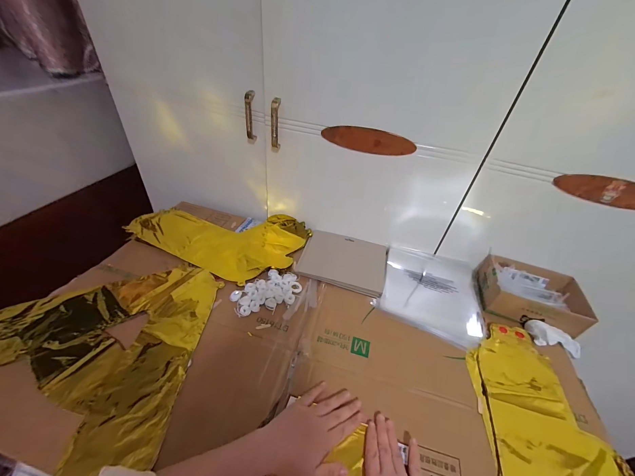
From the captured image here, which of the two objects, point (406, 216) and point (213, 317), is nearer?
point (213, 317)

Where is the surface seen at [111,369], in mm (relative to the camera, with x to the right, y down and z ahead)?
(-322, 205, 421)

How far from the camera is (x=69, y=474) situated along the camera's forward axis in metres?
0.332

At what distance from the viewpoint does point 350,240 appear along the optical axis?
0.711 meters

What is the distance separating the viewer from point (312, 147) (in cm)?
66.6

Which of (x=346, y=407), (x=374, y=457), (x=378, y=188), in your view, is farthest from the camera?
(x=378, y=188)

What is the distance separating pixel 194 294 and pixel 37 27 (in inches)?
34.85

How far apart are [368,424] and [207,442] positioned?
232 millimetres

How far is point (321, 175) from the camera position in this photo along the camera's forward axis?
696mm

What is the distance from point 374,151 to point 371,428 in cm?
49.9

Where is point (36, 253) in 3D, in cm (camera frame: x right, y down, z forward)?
(-80.3, 4.4, 77.0)

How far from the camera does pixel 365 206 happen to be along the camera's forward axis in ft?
2.352

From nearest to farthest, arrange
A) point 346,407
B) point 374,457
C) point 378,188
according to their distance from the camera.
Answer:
point 374,457
point 346,407
point 378,188

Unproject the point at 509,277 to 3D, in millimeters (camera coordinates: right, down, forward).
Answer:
(458, 94, 642)

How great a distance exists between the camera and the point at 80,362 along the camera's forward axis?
0.423 metres

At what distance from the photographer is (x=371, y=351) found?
1.636 ft

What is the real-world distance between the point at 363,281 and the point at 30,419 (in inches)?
24.81

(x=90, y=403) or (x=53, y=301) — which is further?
(x=53, y=301)

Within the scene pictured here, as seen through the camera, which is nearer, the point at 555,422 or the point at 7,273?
the point at 555,422

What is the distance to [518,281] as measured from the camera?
2.114 feet

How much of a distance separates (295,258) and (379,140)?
1.071 feet

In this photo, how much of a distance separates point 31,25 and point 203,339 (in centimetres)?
97.3

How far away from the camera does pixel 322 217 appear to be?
731mm
